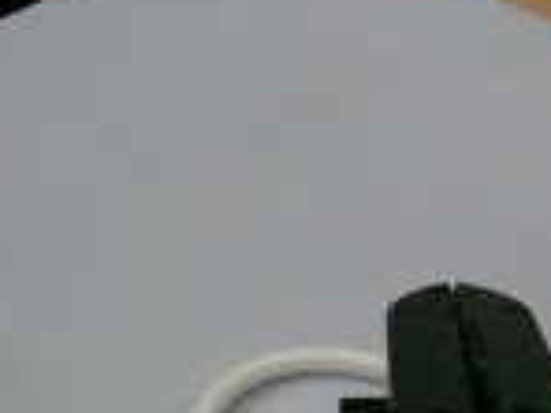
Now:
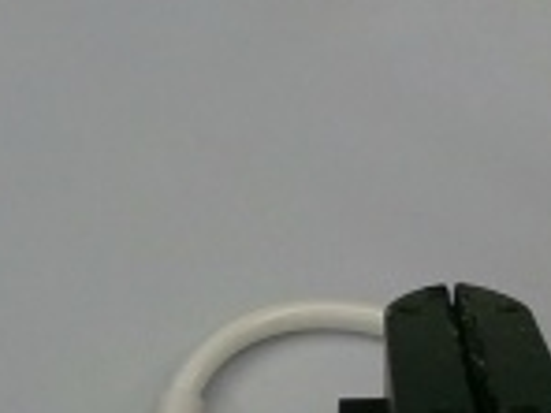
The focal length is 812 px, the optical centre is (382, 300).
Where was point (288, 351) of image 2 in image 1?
[291, 390]
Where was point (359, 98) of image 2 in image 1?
[363, 182]
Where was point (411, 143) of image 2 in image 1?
[405, 219]
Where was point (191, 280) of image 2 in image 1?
[213, 333]
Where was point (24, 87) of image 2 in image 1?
[80, 177]
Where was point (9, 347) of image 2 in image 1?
[58, 388]
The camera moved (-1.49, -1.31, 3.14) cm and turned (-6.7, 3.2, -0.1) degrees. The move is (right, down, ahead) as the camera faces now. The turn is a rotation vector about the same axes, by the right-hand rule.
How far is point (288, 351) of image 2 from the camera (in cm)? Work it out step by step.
Same point in image 1: (291, 390)
Lens distortion: small
With the camera's turn undone = (291, 390) rotated by (6.7, -3.2, 0.1) degrees = (245, 295)
Parallax in y = 295 - 351 = -56 px
Pixels from centre = 295 - 300 = -5 px
Depth = (focal length · move down - pixels from centre · move ahead) / parallax = (812 · (-1.31) - (-5) · 3.14) / (-56) = (-1063.72 - (-15.7)) / (-56) = -1048.02 / (-56) = 18.7 cm
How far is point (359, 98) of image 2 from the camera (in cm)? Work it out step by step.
Same point in image 1: (363, 182)
Lens distortion: small
With the camera's turn undone = (363, 182) rotated by (6.7, -3.2, 0.1) degrees = (317, 82)
Parallax in x = 317 - 359 = -42 px
Pixels from centre = 317 - 382 = -65 px
Depth = (focal length · move right - pixels from centre · move ahead) / parallax = (812 · (-1.49) - (-65) · 3.14) / (-42) = (-1209.88 - (-204.1)) / (-42) = -1005.78 / (-42) = 23.9 cm
